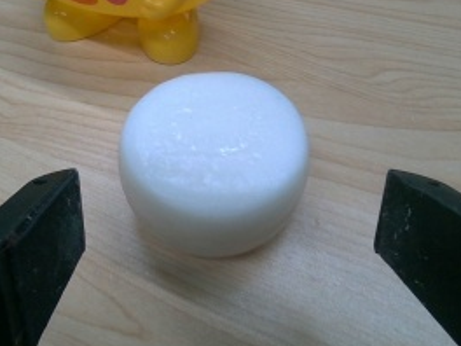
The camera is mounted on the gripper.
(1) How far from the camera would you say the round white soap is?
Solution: 4.8 inches.
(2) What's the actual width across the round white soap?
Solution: 2.3 inches.
